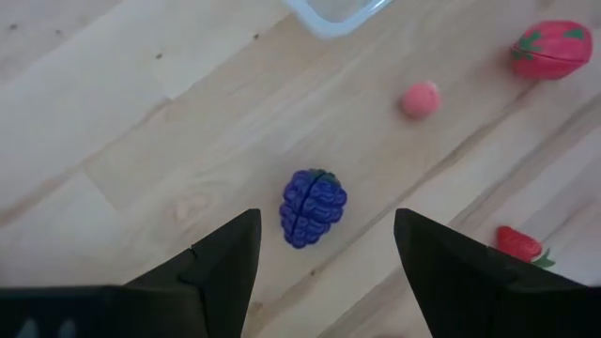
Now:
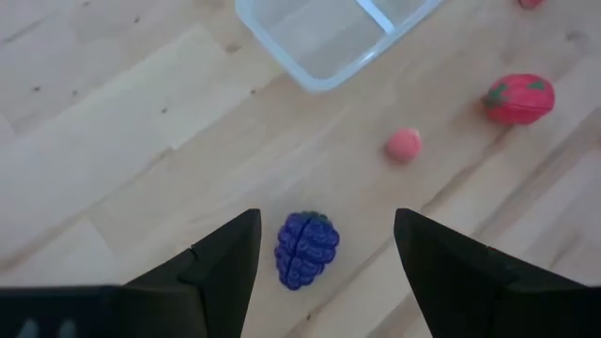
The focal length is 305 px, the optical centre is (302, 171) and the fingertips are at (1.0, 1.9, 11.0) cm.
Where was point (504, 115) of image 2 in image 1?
[533, 68]
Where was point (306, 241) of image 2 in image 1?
[313, 201]
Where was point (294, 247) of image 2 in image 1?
[300, 206]
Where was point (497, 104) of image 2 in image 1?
[526, 55]
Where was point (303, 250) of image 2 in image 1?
[310, 209]
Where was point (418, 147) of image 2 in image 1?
[435, 103]
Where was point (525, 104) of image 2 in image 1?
[558, 56]
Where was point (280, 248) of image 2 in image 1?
[285, 206]
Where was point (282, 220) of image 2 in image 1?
[288, 177]
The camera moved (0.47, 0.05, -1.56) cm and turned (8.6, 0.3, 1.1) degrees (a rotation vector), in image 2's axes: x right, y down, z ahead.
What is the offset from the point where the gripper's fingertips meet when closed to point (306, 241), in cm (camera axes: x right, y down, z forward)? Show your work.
In image 1: (313, 201)
Lens distortion: small
Corrected for the turn = (313, 201) rotated by (-8.6, -0.3, -1.1) degrees = (313, 248)
Parallax in x = 313 - 306 = 7 px, too small to triangulate
Estimated depth ≈ 23.1 cm
Right of the camera = (x - centre x) · depth / focal length = (306 - 302) · 23.1 / 305 = 0.3 cm
Down from the camera = (y - centre y) · depth / focal length = (241 - 171) · 23.1 / 305 = 5.3 cm
From the fingertips = (right, down, depth) - fingertips = (0.3, 5.3, 23.1) - (1.0, 1.9, 11.0) = (-0.7, 3.4, 12.1) cm
If I closed now, would that point be between the fingertips? no
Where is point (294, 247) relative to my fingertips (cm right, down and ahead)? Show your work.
In image 1: (300, 206)
Lens distortion: small
Corrected for the turn = (300, 206) rotated by (-8.6, -0.3, -1.1) degrees = (299, 254)
Parallax in y = 254 - 247 = 7 px, too small to triangulate
Estimated depth ≈ 23.2 cm
Right of the camera = (x - centre x) · depth / focal length = (294 - 302) · 23.2 / 305 = -0.6 cm
Down from the camera = (y - centre y) · depth / focal length = (247 - 171) · 23.2 / 305 = 5.8 cm
From the fingertips = (right, down, depth) - fingertips = (-0.6, 5.8, 23.2) - (1.0, 1.9, 11.0) = (-1.6, 3.9, 12.2) cm
If I closed now, would that point be between the fingertips? no
